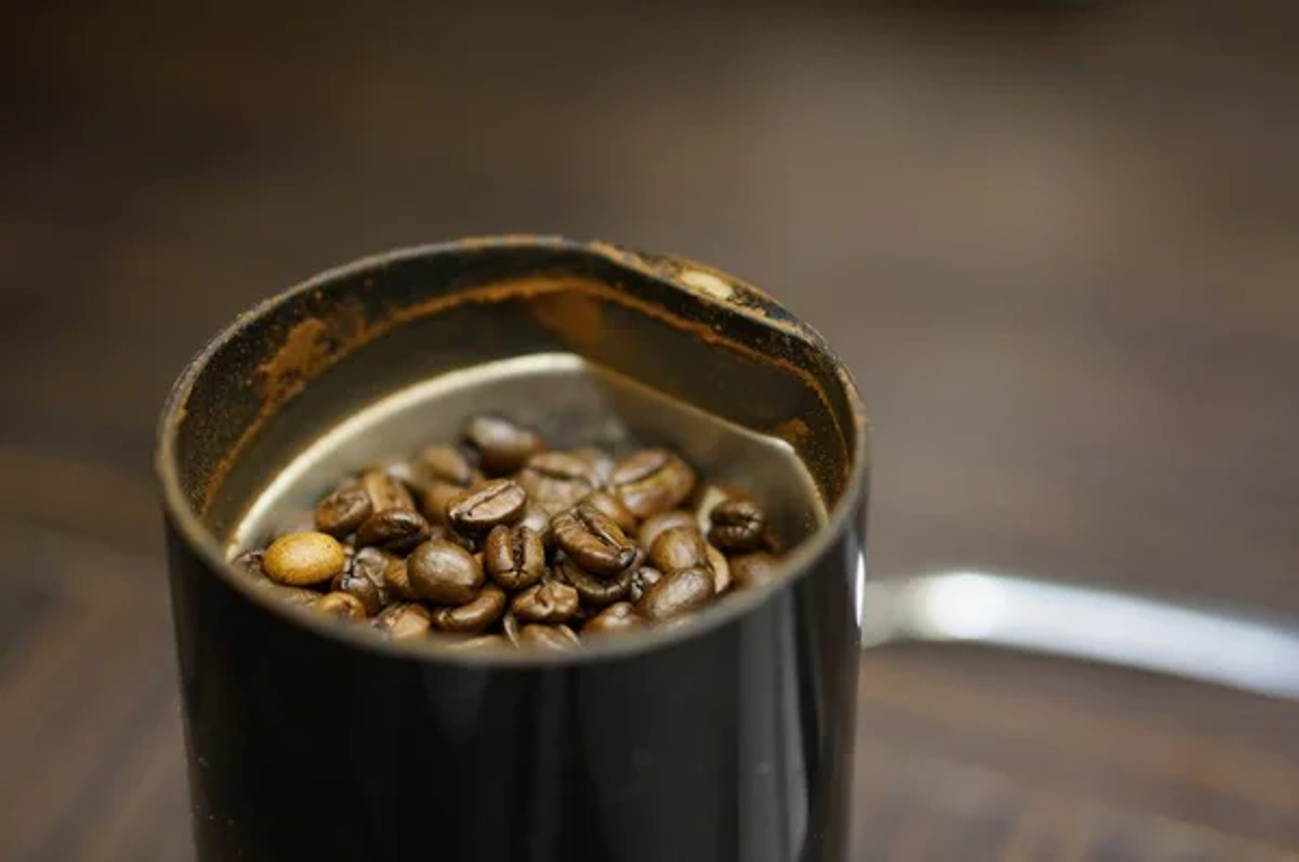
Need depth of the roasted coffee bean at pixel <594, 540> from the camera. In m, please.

0.313 meters

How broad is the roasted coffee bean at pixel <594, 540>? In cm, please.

0.7 centimeters

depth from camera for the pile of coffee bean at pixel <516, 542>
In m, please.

0.313 meters

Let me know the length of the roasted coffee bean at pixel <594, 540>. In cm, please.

1.1 centimeters

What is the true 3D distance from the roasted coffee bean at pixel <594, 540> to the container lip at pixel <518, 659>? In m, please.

0.053 meters

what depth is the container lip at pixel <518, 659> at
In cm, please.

26.1 centimeters

